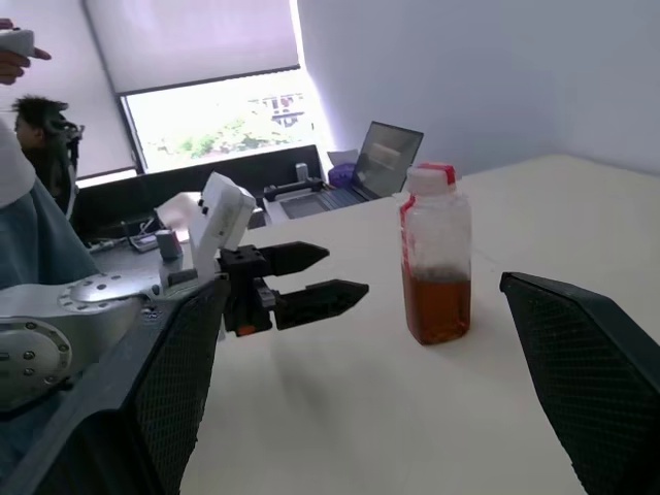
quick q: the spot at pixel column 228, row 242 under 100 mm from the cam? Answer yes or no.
no
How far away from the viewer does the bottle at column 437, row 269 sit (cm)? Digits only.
34.7
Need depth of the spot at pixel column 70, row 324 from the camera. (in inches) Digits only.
9.3
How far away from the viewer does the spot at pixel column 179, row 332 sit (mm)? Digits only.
73
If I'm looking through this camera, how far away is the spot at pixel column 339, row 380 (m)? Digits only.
0.348
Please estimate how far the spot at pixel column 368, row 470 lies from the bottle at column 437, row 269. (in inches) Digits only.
6.5
